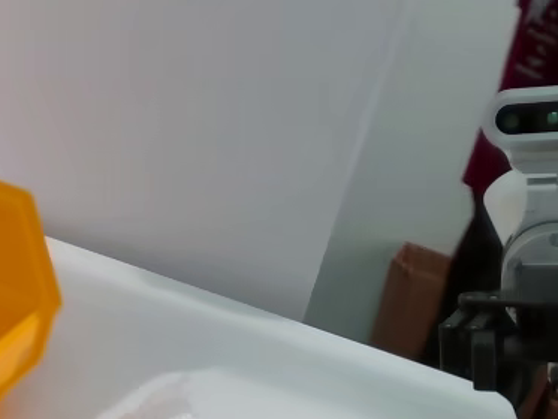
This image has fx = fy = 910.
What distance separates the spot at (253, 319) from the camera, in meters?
~0.804 m
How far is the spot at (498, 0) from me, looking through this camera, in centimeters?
~215.7 cm
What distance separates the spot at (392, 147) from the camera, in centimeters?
~225.7 cm
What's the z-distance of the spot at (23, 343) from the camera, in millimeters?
~500 mm
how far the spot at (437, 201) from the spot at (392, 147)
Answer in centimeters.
~17.9 cm
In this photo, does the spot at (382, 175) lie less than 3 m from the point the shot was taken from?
yes
